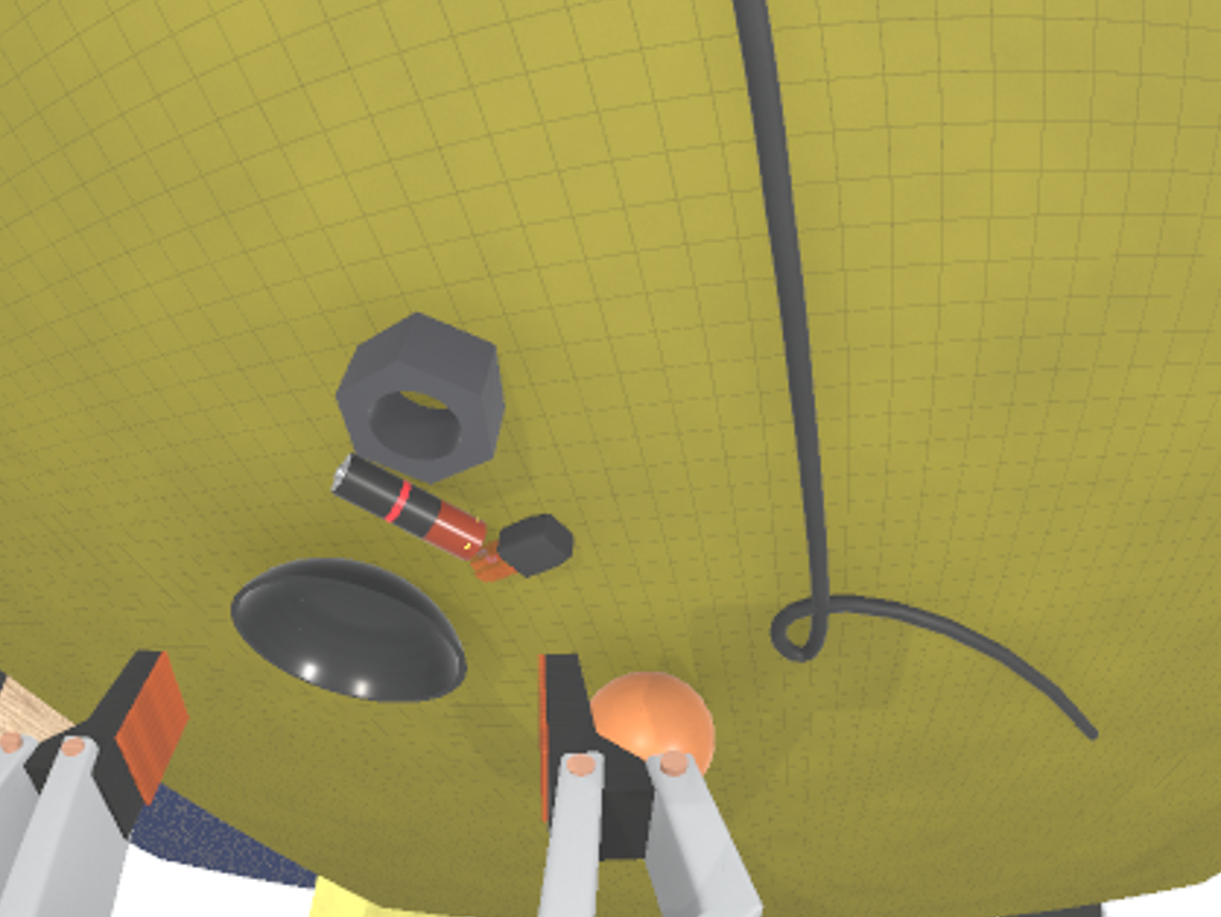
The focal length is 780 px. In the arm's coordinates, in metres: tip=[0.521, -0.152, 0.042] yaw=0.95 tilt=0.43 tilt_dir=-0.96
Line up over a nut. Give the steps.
Nut: pixel (413, 424)
Going straight down, the gripper lands at: (442, 381)
Offset right in the image: about -0.007 m
Offset up in the image: about -0.010 m
Image right, in the arm's axes = (cos(yaw), sin(yaw)) = (cos(0.95), sin(0.95)) = (0.582, 0.813)
Image up, in the arm's axes = (-sin(yaw), cos(yaw)) = (-0.813, 0.582)
Move = offset right * image right + offset up * image up = -0.007 * (0.582, 0.813) + (-0.010) * (-0.813, 0.582) = (0.004, -0.012) m
New position = tip + move = (0.521, -0.152) + (0.004, -0.012) = (0.525, -0.164) m
Distance to move = sqrt(0.004^2 + (-0.012)^2) = 0.013 m
Lined up to begin with (within 0.02 m)? 0.013 < 0.02, so yes
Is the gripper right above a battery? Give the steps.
Battery: pixel (407, 506)
Going straight down, the gripper lands at: (442, 381)
Offset right in the image: about -0.013 m
Offset up in the image: about -0.042 m
Image right, in the arm's axes = (cos(yaw), sin(yaw)) = (cos(0.95), sin(0.95)) = (0.582, 0.813)
Image up, in the arm's axes = (-sin(yaw), cos(yaw)) = (-0.813, 0.582)
Move = offset right * image right + offset up * image up = -0.013 * (0.582, 0.813) + (-0.042) * (-0.813, 0.582) = (0.027, -0.035) m
New position = tip + move = (0.521, -0.152) + (0.027, -0.035) = (0.548, -0.187) m
Distance to move = sqrt(0.027^2 + (-0.035)^2) = 0.044 m
Lined up (within 0.02 m)? 0.044 >= 0.02, so no
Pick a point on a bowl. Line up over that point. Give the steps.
Bowl: pixel (351, 629)
Going straight down, the gripper lands at: (442, 381)
Offset right in the image: about -0.052 m
Offset up in the image: about -0.139 m
Image right, in the arm's axes = (cos(yaw), sin(yaw)) = (cos(0.95), sin(0.95)) = (0.582, 0.813)
Image up, in the arm's axes = (-sin(yaw), cos(yaw)) = (-0.813, 0.582)
Move = offset right * image right + offset up * image up = -0.052 * (0.582, 0.813) + (-0.139) * (-0.813, 0.582) = (0.083, -0.123) m
New position = tip + move = (0.521, -0.152) + (0.083, -0.123) = (0.604, -0.275) m
Distance to move = sqrt(0.083^2 + (-0.123)^2) = 0.148 m
Lined up to begin with (within 0.02 m)? 0.148 >= 0.02, so no
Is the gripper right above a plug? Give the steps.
Plug: pixel (524, 550)
Going straight down, the gripper lands at: (442, 381)
Offset right in the image: about 0.024 m
Offset up in the image: about -0.058 m
Image right, in the arm's axes = (cos(yaw), sin(yaw)) = (cos(0.95), sin(0.95)) = (0.582, 0.813)
Image up, in the arm's axes = (-sin(yaw), cos(yaw)) = (-0.813, 0.582)
Move = offset right * image right + offset up * image up = 0.024 * (0.582, 0.813) + (-0.058) * (-0.813, 0.582) = (0.061, -0.014) m
New position = tip + move = (0.521, -0.152) + (0.061, -0.014) = (0.582, -0.166) m
Distance to move = sqrt(0.061^2 + (-0.014)^2) = 0.063 m
Lined up (within 0.02 m)? 0.063 >= 0.02, so no
